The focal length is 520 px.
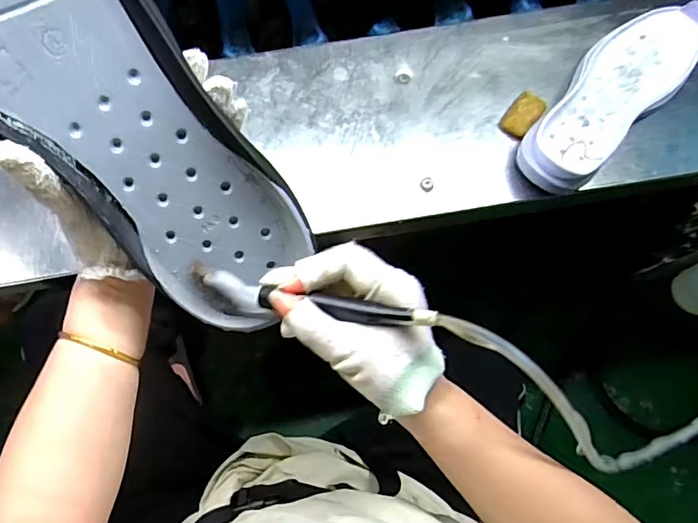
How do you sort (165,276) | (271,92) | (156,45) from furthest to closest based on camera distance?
(271,92)
(165,276)
(156,45)

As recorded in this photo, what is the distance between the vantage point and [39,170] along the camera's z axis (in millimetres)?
284

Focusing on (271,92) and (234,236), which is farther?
(271,92)

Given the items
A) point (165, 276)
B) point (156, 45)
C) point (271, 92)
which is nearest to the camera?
point (156, 45)

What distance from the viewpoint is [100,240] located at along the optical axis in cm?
32.9

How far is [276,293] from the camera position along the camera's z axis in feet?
1.037

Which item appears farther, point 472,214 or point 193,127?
point 472,214

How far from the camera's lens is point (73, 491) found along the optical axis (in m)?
0.309

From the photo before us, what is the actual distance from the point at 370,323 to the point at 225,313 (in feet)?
0.351

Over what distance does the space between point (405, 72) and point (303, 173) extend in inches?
6.74

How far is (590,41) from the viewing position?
66.5 cm

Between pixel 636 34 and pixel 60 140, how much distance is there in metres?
0.633

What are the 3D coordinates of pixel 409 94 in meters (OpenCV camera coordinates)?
(0.067, -0.192, 0.627)

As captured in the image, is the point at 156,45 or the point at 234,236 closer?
the point at 156,45

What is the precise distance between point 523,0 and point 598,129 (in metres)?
0.234

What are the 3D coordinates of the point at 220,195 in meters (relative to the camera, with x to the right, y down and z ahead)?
(-0.087, -0.044, 0.343)

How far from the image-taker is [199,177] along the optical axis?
0.335m

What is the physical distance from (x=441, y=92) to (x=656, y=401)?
98.7cm

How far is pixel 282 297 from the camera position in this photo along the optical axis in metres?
0.315

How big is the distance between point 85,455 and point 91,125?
0.214 metres

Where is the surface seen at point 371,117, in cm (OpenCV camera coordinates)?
(2.2, -16.4, 61.4)

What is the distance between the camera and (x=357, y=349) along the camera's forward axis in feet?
1.011

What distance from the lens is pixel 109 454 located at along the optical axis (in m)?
0.339
